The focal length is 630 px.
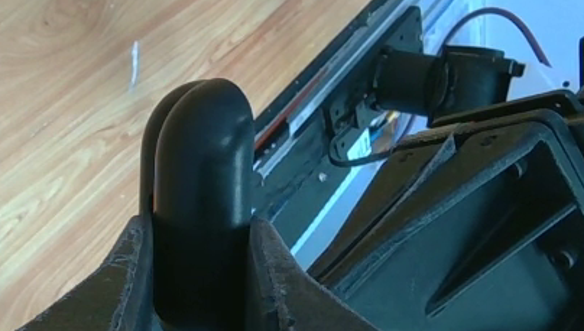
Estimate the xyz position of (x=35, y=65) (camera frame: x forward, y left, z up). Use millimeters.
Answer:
(331, 143, 55)

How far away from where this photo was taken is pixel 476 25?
902 mm

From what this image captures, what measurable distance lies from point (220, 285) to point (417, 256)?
53 millimetres

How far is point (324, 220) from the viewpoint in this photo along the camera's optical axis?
65.9 cm

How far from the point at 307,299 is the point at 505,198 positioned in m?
0.092

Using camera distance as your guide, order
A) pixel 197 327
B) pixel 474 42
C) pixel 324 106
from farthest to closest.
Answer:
pixel 474 42 > pixel 324 106 > pixel 197 327

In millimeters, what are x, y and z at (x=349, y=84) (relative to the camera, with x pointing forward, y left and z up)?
(624, -53, 79)

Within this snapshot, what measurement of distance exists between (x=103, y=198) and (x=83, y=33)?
109mm

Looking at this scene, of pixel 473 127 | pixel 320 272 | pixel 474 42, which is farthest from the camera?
pixel 474 42

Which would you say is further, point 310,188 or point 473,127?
point 310,188

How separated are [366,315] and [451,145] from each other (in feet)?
0.191

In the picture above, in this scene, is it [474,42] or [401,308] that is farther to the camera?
[474,42]

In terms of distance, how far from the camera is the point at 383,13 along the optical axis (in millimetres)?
658

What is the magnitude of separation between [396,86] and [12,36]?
16.34 inches

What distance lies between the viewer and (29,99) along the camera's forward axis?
33.3 centimetres

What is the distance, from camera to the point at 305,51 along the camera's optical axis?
1.831ft

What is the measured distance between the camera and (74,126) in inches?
14.34

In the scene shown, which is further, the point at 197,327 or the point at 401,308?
the point at 401,308

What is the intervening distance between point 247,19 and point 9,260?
0.823 feet

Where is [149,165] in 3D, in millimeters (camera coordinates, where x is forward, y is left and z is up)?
(140, 33, 0)

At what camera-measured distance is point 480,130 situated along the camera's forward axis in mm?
184

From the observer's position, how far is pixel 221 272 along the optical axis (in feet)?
0.435

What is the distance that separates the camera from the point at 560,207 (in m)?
0.171
